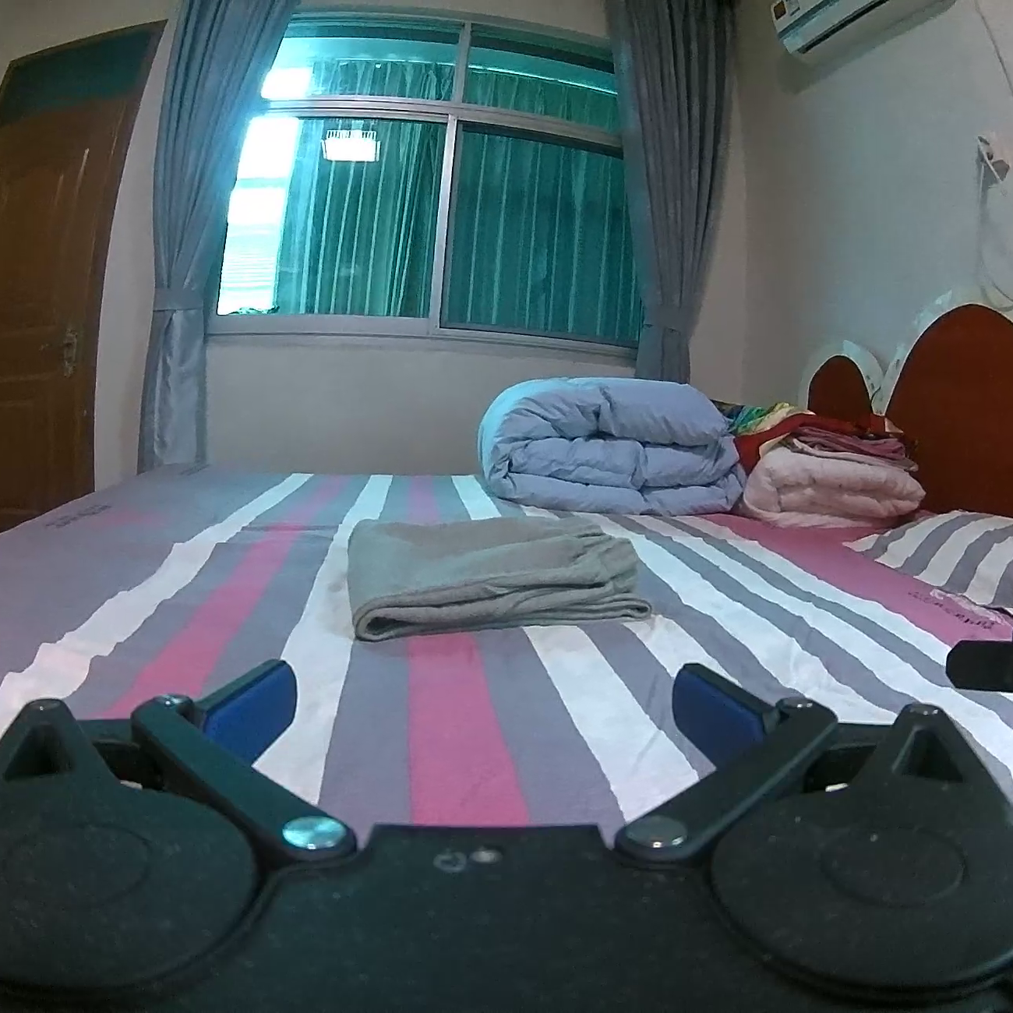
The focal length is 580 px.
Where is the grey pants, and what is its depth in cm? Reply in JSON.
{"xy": [490, 577], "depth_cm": 50.7}
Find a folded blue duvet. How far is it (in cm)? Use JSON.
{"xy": [609, 447], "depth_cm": 111.0}
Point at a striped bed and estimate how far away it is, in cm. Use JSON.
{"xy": [453, 749], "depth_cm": 30.8}
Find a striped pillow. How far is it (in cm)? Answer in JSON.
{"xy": [985, 558], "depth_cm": 66.9}
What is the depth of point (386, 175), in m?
1.80
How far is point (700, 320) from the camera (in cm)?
202.7
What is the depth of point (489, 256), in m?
1.93
